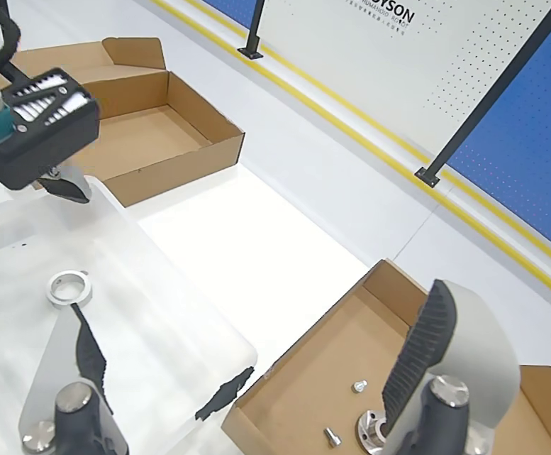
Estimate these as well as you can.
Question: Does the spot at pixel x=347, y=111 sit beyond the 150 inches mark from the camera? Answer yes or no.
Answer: no

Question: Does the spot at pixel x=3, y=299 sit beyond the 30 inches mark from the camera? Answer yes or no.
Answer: no

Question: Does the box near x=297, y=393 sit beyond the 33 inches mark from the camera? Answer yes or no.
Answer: no

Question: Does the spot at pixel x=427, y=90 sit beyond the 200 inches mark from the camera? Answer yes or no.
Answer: no

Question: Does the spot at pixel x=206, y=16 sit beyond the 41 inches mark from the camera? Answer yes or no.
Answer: yes

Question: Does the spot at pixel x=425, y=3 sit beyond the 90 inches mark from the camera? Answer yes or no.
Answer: no

